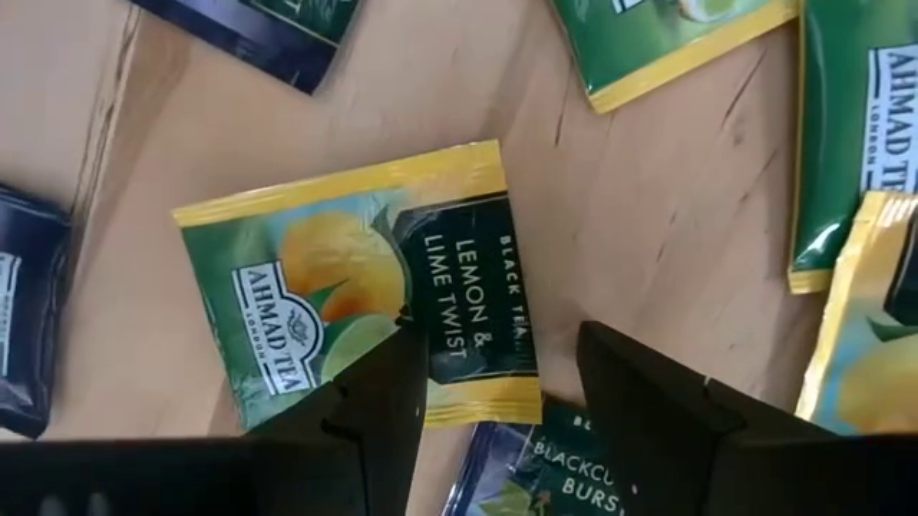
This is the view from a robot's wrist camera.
Q: Looking at this frame, should the TCP go left to align with the yellow-green packet at (366, 303)? (yes/no)
A: Yes.
